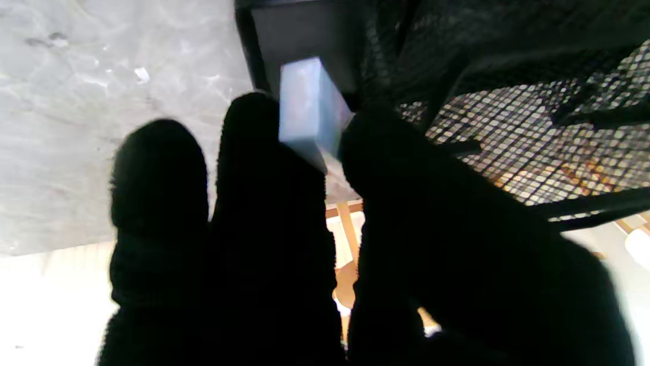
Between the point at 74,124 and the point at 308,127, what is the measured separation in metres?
0.16

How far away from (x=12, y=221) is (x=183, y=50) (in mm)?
290

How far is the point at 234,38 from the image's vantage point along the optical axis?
0.14 m

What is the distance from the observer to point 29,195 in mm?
241

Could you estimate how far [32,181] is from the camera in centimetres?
22.2

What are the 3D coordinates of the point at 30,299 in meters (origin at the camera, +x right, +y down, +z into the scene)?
(-0.349, 0.139, 0.358)

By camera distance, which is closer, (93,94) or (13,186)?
(93,94)

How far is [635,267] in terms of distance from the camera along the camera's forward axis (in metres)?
0.33

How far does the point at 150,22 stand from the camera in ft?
0.41

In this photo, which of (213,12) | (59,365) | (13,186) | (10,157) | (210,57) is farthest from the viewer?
(59,365)

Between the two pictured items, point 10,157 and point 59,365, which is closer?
point 10,157

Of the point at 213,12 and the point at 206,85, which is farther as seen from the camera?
the point at 206,85

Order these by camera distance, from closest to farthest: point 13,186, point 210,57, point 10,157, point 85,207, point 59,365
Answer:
point 210,57 → point 10,157 → point 13,186 → point 85,207 → point 59,365

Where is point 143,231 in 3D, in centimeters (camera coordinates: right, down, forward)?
(-4.1, 1.1, 7.1)

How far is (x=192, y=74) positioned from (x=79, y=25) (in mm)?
47

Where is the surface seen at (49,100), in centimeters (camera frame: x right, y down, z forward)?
(-13.8, -4.1, 15.3)

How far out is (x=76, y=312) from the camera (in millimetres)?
354

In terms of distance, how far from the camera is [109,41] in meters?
0.13

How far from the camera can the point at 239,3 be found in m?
0.08

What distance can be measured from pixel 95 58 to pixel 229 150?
9.5cm

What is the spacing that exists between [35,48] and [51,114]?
0.05 meters

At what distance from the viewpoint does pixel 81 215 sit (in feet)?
0.98

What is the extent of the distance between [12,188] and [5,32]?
16.9 cm
